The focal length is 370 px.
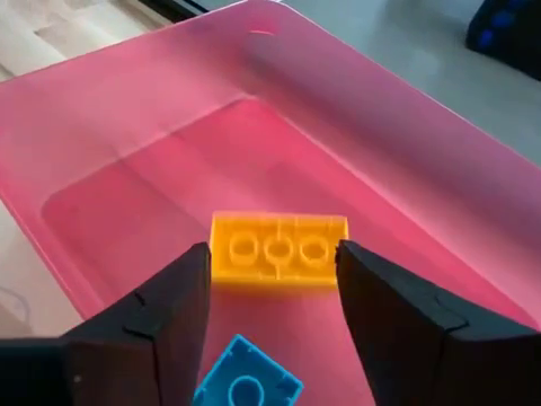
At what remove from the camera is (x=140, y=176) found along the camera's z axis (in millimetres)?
215

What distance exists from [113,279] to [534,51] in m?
2.453

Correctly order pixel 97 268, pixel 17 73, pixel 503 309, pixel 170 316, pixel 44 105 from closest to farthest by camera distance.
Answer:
pixel 170 316 < pixel 44 105 < pixel 97 268 < pixel 503 309 < pixel 17 73

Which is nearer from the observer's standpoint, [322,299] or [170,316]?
[170,316]

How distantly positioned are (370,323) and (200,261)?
1.67 inches

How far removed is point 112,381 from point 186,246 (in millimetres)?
155

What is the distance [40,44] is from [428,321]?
32.4 cm

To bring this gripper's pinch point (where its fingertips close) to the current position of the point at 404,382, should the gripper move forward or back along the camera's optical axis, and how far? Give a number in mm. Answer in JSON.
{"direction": "back", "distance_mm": 38}

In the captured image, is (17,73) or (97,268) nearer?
(97,268)

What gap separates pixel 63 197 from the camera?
0.197m

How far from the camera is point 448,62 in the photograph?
2009 mm

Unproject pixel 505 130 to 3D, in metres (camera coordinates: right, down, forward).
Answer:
(1.091, -0.339, 1.758)

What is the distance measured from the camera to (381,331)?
0.080 metres

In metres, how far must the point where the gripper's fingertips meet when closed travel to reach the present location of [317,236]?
0.071

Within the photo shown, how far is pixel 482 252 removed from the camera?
216 mm

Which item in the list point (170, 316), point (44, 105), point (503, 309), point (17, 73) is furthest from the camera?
point (17, 73)

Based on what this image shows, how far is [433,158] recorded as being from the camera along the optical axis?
0.691 feet

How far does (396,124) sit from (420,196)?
4.7 cm

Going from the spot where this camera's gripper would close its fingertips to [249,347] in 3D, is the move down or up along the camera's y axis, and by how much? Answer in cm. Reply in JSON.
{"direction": "down", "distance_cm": 4.1}

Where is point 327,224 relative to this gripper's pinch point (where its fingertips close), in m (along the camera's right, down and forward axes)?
(0.024, -0.007, 0.069)

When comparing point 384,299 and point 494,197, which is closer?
point 384,299

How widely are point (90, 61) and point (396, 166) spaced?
0.179m

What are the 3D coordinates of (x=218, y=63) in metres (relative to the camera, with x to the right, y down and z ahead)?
(-0.033, -0.087, 0.226)

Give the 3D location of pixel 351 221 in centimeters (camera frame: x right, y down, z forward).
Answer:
(4.9, 1.1, 23.0)

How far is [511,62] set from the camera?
2064 millimetres

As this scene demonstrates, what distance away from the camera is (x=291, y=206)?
0.226m

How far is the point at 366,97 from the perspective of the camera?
0.218 m
